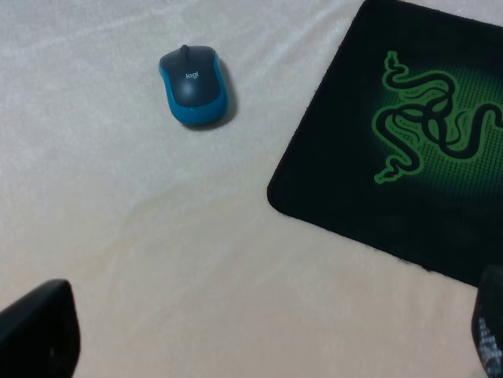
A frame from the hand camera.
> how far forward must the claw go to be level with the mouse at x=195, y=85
The forward distance from the fingertips along the approach axis to the mouse at x=195, y=85 is 31.4 cm.
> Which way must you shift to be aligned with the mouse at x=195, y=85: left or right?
Relative to the gripper, the mouse at x=195, y=85 is on the left.
